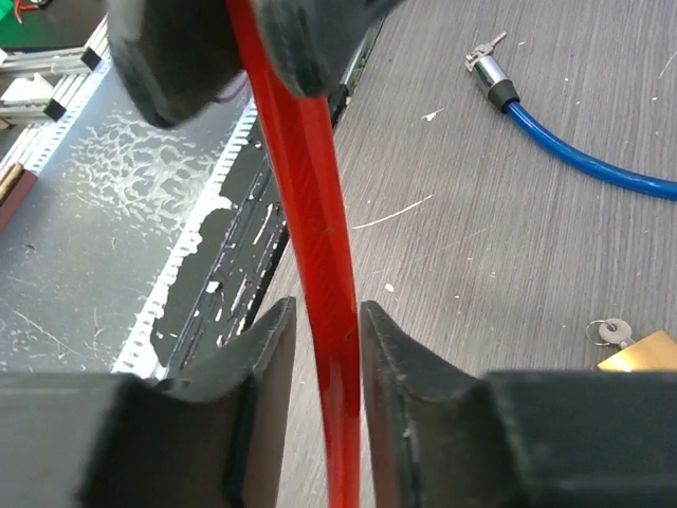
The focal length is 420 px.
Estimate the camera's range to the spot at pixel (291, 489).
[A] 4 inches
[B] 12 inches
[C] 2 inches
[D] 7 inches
B
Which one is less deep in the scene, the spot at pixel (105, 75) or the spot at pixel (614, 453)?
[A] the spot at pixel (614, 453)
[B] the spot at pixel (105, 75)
A
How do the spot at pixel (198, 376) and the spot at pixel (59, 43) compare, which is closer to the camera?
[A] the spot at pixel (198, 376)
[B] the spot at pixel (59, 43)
A
